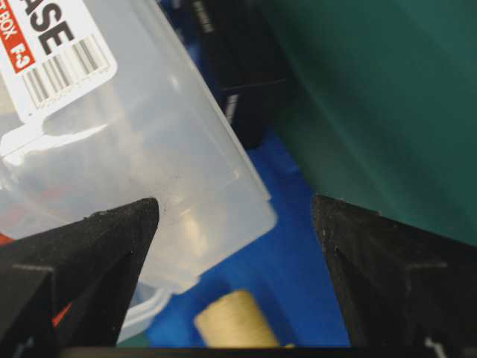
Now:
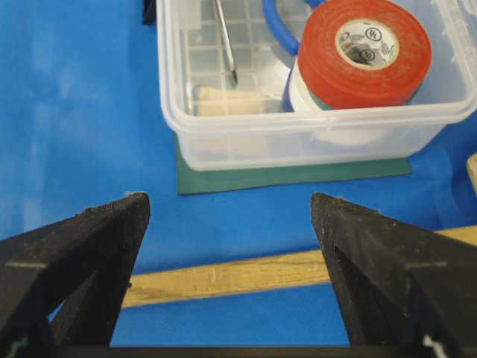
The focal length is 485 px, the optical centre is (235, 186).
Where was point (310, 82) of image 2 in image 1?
hidden
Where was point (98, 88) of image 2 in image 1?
out of view
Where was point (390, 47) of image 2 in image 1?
hidden
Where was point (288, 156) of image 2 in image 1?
out of view
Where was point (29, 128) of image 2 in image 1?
out of view
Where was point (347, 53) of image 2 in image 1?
hidden
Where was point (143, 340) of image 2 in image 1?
out of view
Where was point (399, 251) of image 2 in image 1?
on the gripper
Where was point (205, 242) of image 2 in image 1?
out of view
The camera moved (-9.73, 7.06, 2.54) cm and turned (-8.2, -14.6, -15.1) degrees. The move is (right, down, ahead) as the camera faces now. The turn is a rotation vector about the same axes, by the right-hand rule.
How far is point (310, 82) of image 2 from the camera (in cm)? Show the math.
Same point in image 1: hidden, so can't triangulate
Depth by eye ≈ 28.6 cm
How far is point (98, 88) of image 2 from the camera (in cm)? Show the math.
Same point in image 1: out of view, so can't triangulate
Depth by eye ≈ 35.5 cm
